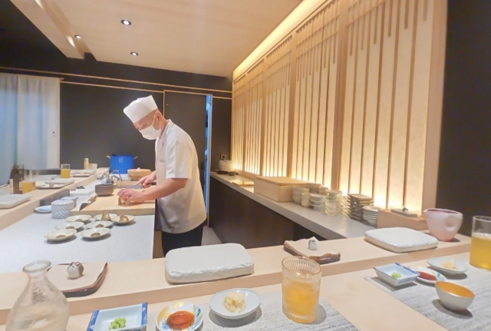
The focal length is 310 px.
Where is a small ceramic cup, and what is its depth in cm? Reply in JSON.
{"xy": [443, 223], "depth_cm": 87.9}
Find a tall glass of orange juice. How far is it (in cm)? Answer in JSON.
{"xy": [301, 289], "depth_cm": 54.7}
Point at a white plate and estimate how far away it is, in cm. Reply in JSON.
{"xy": [227, 314], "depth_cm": 52.5}
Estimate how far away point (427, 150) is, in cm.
104.2
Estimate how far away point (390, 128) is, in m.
1.21
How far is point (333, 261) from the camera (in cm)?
71.8
